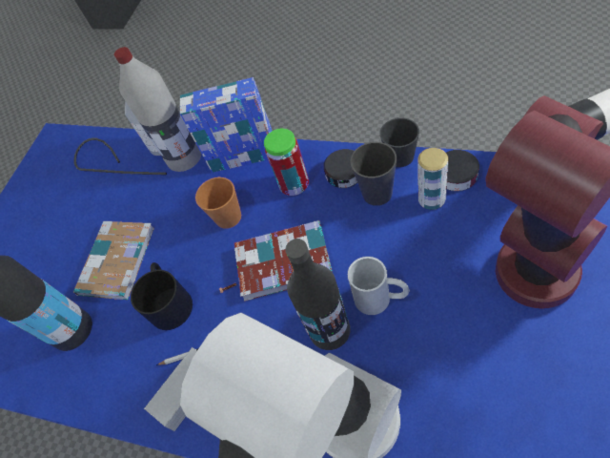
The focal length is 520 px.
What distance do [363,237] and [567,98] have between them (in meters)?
1.366

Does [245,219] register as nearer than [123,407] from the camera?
No

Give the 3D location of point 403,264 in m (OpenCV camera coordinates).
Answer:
(0.187, 0.068, 0.980)

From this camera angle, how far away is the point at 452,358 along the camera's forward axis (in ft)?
2.859

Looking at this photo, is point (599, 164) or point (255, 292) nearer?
point (599, 164)

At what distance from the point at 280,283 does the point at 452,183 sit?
1.287 ft

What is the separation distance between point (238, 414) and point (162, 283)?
2.116 feet

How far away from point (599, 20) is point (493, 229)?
1.670 m

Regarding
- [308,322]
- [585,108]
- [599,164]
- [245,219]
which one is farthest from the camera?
[245,219]

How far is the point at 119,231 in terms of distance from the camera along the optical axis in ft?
3.718

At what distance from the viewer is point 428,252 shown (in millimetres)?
984

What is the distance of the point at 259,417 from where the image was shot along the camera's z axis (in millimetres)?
414

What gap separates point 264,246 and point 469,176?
42.7cm

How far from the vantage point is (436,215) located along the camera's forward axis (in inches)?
40.32

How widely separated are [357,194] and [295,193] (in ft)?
0.433

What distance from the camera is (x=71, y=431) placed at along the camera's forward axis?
1.625m

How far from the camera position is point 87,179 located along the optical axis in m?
1.262

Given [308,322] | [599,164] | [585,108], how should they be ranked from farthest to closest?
[585,108]
[308,322]
[599,164]

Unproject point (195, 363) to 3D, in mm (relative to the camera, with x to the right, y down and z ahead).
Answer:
(-94, 115, 444)

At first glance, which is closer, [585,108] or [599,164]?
[599,164]

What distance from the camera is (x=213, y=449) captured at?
866mm

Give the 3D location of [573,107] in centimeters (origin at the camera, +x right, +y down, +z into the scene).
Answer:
(49.1, -22.2, 94.4)

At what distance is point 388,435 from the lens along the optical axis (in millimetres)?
794
